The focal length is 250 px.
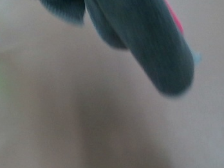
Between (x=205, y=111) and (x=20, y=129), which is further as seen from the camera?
(x=20, y=129)

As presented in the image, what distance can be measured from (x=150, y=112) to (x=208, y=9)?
0.958 feet

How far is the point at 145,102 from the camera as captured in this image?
52.0 cm

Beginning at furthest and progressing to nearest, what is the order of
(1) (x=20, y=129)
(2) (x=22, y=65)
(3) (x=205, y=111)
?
(2) (x=22, y=65)
(1) (x=20, y=129)
(3) (x=205, y=111)

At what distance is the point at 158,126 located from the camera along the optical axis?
0.481m

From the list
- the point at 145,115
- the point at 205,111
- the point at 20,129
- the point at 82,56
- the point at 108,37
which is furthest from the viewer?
the point at 82,56

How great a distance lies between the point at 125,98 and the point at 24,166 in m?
0.264

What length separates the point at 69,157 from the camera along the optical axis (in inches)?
19.80

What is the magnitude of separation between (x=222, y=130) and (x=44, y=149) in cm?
36.0

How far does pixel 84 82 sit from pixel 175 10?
28.8 cm

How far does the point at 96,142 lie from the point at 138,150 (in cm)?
8.9

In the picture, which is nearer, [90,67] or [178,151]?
[178,151]

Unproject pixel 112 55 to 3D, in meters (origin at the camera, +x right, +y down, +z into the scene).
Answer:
(0.000, -0.069, 0.621)

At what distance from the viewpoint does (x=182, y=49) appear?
0.767ft

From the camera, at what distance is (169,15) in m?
0.218

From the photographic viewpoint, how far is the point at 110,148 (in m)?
0.487

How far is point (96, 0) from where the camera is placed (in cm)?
21.0

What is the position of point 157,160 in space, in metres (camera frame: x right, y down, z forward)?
(0.081, 0.137, 0.446)

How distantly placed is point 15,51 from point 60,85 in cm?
25.1

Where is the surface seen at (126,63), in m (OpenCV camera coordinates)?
(0.033, -0.046, 0.592)

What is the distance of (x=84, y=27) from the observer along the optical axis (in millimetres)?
718

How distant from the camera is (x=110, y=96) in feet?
1.820

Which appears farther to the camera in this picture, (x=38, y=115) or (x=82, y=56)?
(x=82, y=56)
